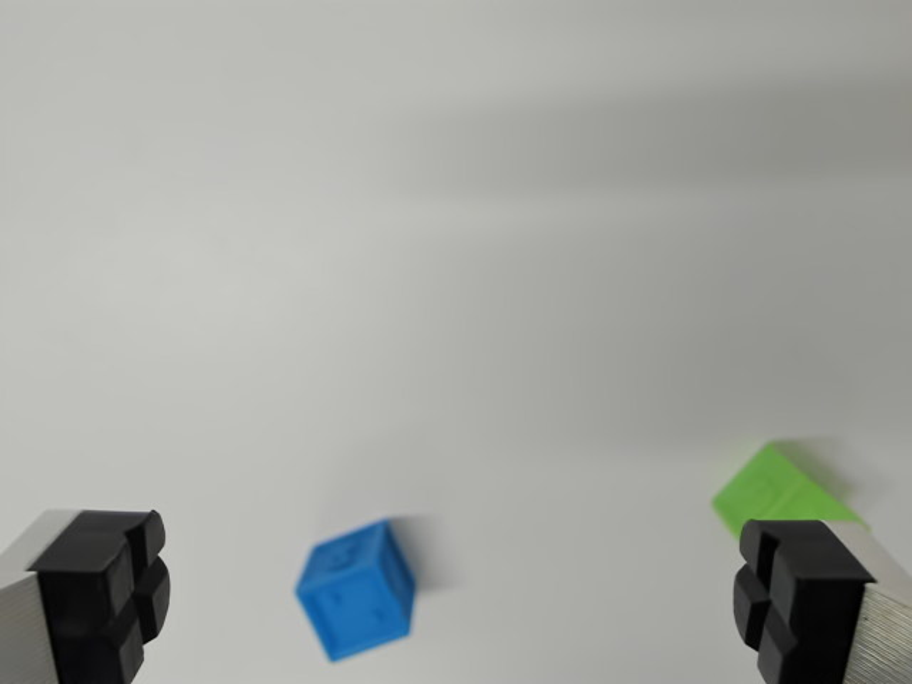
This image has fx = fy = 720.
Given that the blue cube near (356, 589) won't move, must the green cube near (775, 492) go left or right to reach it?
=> left
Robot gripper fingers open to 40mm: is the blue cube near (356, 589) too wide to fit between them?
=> yep
